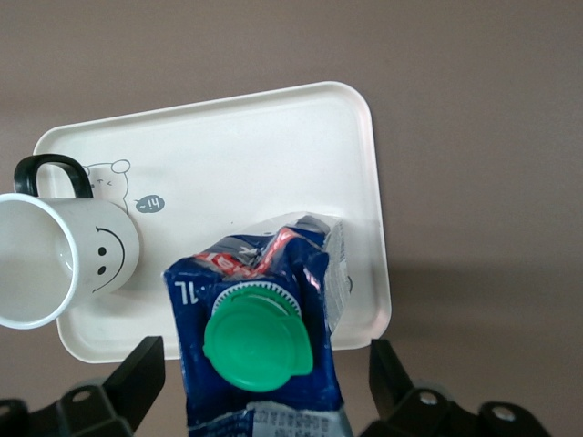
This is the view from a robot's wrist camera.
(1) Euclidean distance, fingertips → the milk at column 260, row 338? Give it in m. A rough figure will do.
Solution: 0.06m
